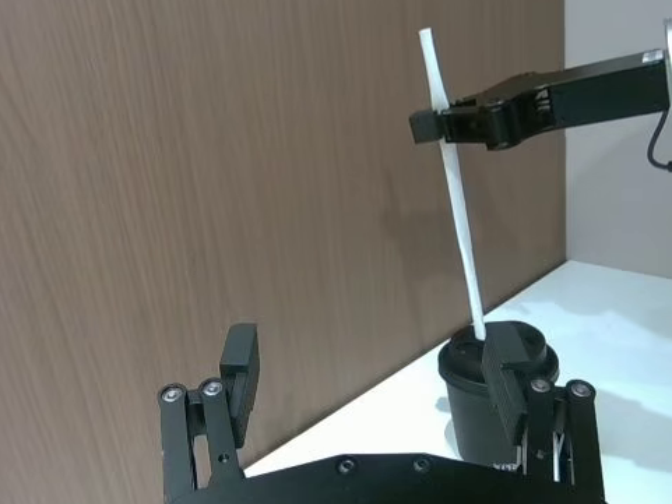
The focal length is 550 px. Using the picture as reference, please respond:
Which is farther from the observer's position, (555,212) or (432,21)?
(555,212)

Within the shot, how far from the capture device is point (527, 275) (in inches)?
30.19

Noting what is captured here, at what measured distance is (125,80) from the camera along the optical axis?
35.9cm

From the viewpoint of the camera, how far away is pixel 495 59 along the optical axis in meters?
0.624

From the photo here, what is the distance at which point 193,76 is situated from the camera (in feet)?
1.279

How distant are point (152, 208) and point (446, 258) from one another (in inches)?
14.04

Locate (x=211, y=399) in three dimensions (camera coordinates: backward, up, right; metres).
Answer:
(-0.161, -0.043, -0.036)

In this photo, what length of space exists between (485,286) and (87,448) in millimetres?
486

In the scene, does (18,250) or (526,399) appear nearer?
(526,399)

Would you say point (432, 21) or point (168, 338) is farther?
point (432, 21)

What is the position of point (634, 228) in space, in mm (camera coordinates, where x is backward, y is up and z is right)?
(-744, 33, 414)

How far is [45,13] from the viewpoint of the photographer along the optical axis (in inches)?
12.65

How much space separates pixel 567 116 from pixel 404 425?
1.092 feet

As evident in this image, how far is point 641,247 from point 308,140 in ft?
1.753

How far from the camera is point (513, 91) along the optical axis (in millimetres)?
296

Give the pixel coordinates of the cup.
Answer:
(479, 401)

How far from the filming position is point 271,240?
46.3 centimetres

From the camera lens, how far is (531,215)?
29.39 inches
